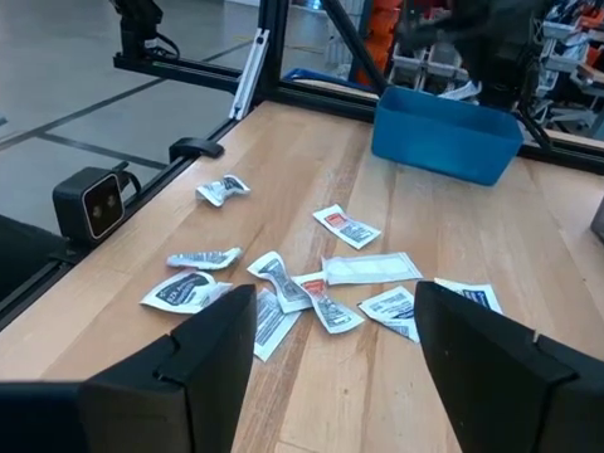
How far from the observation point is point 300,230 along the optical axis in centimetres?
38.6

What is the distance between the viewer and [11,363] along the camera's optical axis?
0.235 meters

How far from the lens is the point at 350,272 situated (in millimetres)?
345

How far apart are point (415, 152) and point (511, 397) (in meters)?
0.492

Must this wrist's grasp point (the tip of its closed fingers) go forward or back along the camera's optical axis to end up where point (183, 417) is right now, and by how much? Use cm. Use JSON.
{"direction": "back", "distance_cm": 5.1}

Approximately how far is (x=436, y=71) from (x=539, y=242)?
1.739 m

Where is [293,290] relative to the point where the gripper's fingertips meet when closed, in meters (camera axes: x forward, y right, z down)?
(0.203, -0.016, 0.030)

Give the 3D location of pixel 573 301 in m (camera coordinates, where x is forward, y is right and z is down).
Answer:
(0.357, 0.236, 0.065)

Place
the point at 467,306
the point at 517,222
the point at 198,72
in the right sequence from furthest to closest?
1. the point at 198,72
2. the point at 517,222
3. the point at 467,306

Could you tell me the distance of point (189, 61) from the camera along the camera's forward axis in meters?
0.711

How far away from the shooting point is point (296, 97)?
0.666m

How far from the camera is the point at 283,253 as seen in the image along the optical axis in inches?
13.99

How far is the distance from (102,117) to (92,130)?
176 mm

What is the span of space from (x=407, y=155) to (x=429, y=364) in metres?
0.468

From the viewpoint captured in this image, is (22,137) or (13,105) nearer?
(22,137)

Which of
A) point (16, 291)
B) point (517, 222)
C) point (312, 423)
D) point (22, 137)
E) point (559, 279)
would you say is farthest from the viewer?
point (22, 137)

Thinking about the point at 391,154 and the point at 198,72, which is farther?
the point at 198,72

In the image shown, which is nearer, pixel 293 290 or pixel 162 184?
pixel 293 290

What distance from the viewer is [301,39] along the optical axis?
3.479 metres

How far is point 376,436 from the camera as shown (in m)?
0.231

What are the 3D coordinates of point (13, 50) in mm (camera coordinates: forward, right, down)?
(3046, -2189, -1330)

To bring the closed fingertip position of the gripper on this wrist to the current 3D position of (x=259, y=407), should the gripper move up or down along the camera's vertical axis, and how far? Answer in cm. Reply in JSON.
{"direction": "down", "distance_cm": 8.6}

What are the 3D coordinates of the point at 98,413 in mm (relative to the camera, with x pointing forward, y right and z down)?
(38, -19, 17)

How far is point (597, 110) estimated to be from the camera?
10.280 ft

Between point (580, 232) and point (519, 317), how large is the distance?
204 mm

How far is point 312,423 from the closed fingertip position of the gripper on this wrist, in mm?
154

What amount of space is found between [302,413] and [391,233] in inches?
8.48
